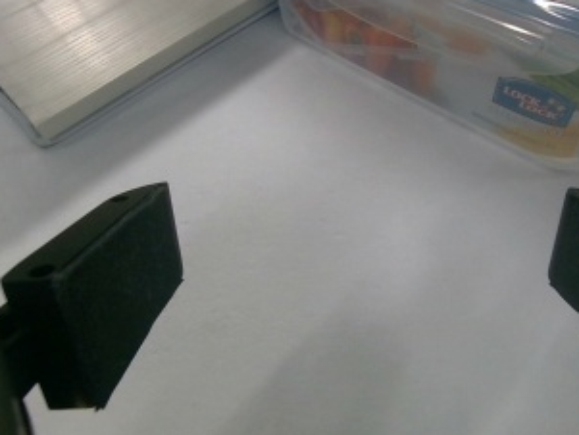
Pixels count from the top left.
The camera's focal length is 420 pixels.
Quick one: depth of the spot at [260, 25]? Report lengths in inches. Looks like 10.1 inches.
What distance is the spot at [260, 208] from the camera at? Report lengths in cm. It's 18.0 centimetres away.
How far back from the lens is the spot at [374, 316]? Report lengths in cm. Roughly 14.5 centimetres from the viewpoint.
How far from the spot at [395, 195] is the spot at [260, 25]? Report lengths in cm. Around 15.0 centimetres.
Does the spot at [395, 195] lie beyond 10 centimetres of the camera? yep
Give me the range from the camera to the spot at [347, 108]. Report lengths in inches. 8.1 inches, roughly.
